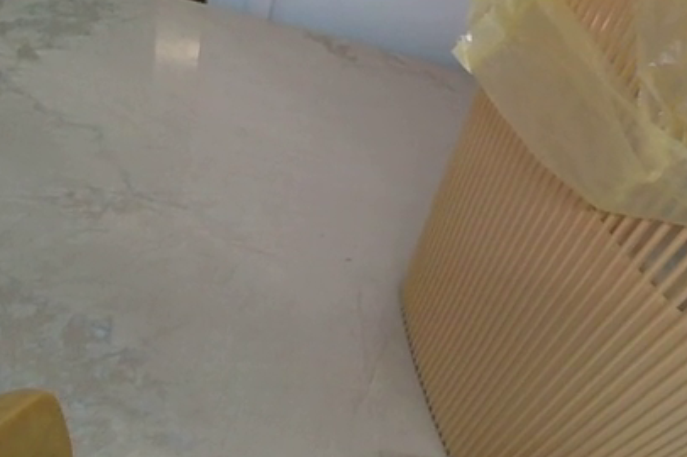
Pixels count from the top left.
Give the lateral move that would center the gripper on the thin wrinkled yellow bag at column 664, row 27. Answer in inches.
Right by 3 in.
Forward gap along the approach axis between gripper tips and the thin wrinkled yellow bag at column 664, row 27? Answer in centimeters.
Approximately 11 cm.
